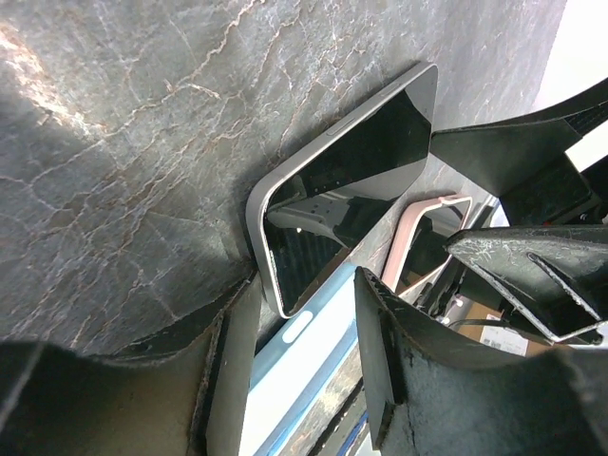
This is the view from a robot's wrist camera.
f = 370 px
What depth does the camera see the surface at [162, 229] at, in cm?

I'd estimate 11 centimetres.

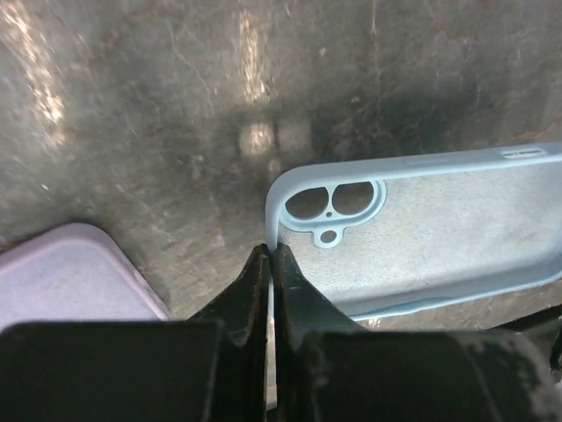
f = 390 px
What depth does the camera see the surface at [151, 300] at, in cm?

I'd estimate 17 centimetres.

